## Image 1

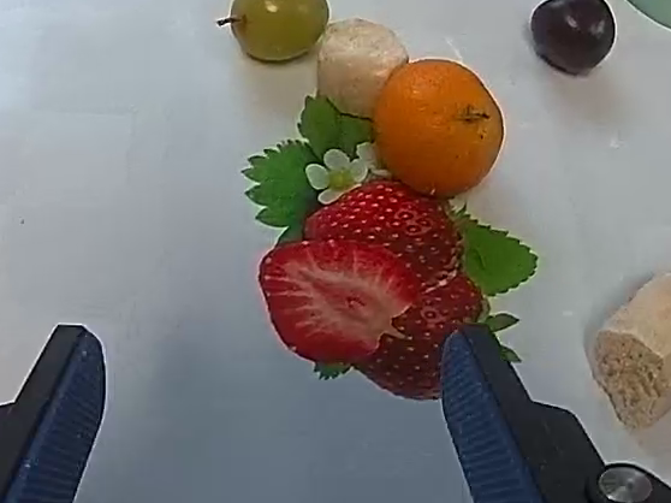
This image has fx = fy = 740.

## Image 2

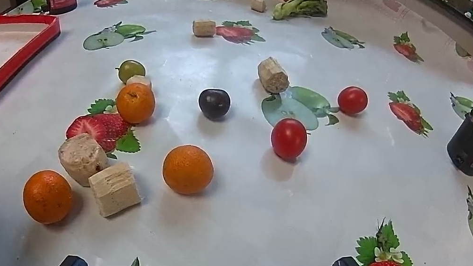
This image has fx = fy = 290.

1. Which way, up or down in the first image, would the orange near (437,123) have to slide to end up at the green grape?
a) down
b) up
b
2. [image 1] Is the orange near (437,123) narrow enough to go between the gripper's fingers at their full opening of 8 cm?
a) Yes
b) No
a
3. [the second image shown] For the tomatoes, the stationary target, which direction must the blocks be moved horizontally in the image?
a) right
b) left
a
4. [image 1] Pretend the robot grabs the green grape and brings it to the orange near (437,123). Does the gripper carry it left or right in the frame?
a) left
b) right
b
